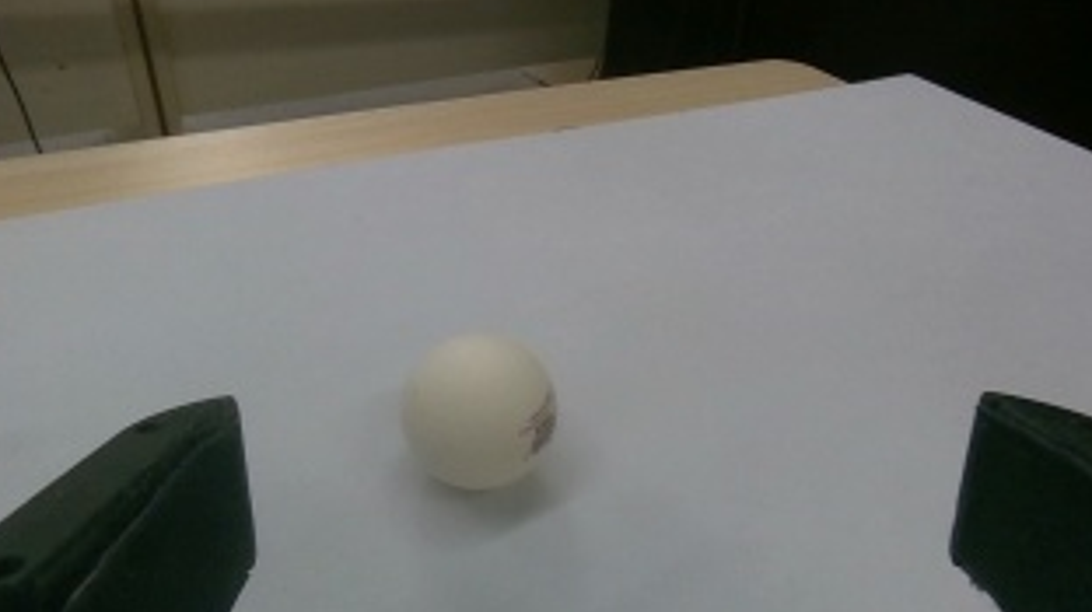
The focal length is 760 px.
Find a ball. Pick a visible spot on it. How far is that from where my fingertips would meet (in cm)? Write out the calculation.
Where the fingertips would meet: pixel (589, 428), depth ≈ 11.4 cm
Ball: pixel (481, 410), depth ≈ 17.9 cm
Ahead = object depth − fingertip depth = 17.9 − 11.4 = 6.5 cm
Right of the fingertips ≈ -2.0 cm
Down from the fingertips ≈ 0.0 cm
Straight-line distance = √(ahead² + right² + down²) = √(6.5² + (-2.0)² + 0.0²) = 6.8 cm
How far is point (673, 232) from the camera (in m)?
0.314
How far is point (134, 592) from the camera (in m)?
0.062
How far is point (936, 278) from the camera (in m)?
0.306
